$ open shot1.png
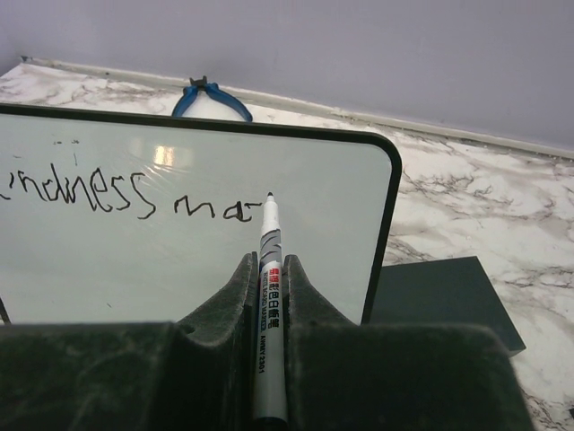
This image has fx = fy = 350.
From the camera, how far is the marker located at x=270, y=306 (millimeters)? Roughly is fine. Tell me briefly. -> Estimated at 108mm.
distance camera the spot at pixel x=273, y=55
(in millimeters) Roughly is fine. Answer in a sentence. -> The camera is 548mm from the spot at pixel x=273, y=55.
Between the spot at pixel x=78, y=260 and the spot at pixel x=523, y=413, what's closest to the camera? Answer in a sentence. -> That would be the spot at pixel x=523, y=413.
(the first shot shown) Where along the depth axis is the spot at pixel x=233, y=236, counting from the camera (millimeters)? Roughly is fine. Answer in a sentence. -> The depth is 232mm.
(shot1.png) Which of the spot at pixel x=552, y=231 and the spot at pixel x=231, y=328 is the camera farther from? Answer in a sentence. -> The spot at pixel x=552, y=231 is further away.
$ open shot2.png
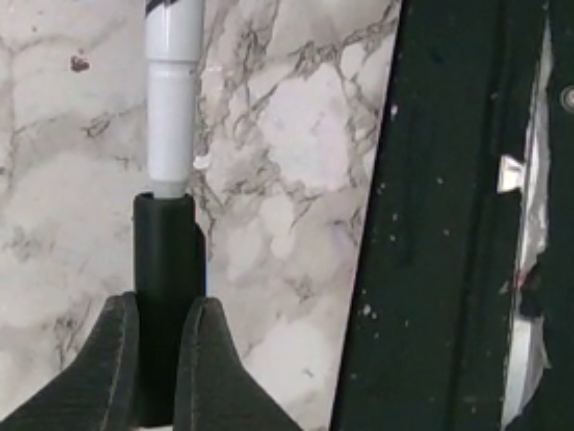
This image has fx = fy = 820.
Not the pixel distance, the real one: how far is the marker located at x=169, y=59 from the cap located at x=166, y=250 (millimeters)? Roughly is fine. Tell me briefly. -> approx 33mm
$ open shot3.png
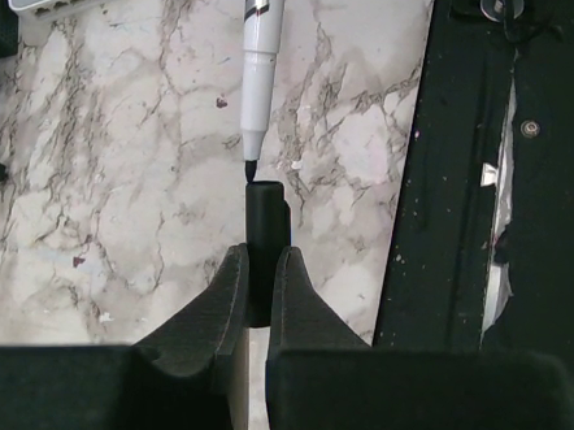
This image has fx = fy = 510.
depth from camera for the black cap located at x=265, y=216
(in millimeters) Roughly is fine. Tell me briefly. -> About 143mm.
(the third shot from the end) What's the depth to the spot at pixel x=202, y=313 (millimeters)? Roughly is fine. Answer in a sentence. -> It's about 88mm away.
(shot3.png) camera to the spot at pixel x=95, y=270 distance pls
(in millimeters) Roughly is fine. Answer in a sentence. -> It's roughly 354mm from the lens.
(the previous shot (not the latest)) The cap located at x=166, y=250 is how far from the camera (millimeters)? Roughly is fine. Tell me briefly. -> 141mm.
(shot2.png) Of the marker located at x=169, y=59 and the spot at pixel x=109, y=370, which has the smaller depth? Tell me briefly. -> The spot at pixel x=109, y=370.
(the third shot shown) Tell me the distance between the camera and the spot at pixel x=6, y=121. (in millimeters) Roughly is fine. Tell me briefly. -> Roughly 397mm from the viewpoint.
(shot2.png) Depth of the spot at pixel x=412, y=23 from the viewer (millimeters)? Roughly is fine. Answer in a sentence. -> The camera is 370mm from the spot at pixel x=412, y=23.
